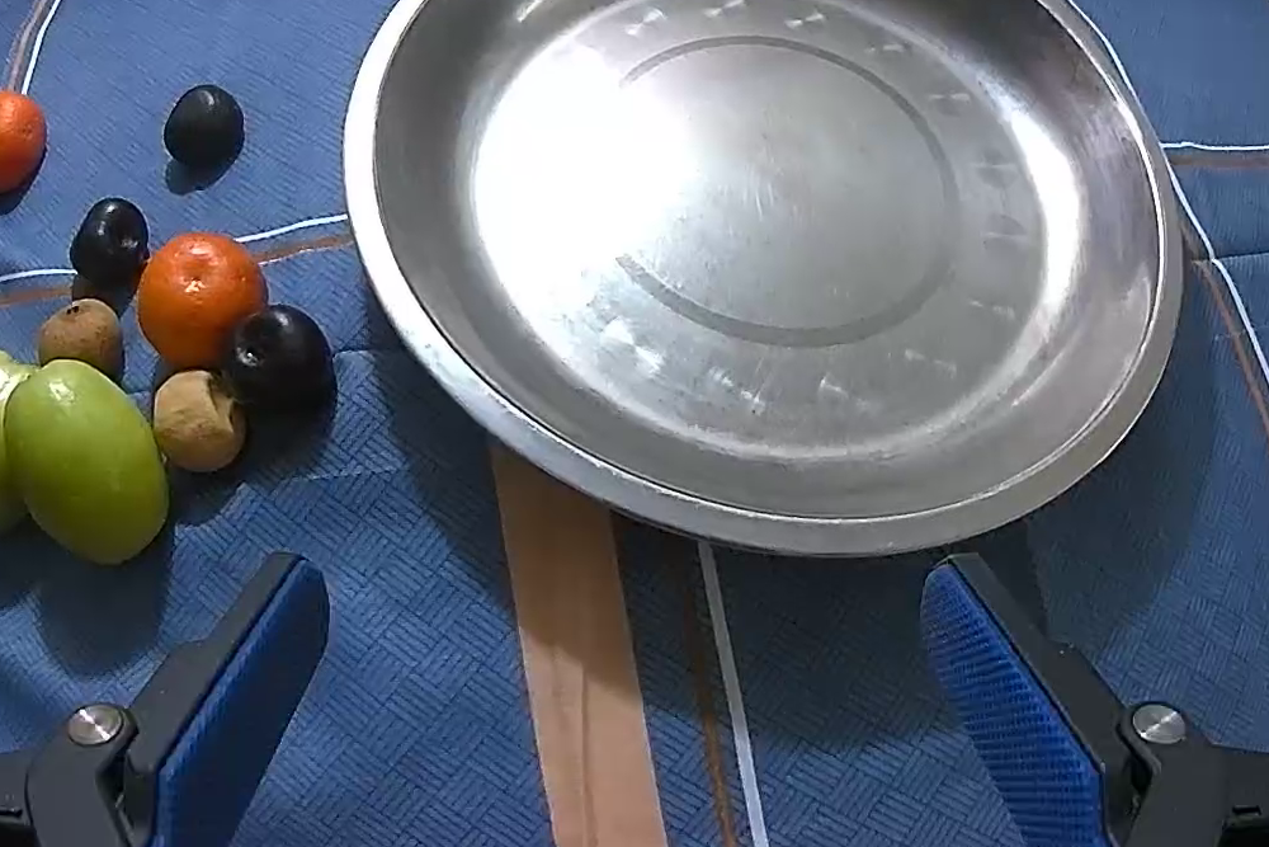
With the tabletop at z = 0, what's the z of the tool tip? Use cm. 4.7 centimetres
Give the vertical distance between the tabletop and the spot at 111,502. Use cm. 2.4 centimetres
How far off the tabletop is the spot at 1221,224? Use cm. 0.0 centimetres
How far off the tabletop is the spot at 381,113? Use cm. 2.8 centimetres
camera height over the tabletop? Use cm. 17.9 centimetres
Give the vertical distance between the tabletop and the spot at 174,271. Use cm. 2.5 centimetres
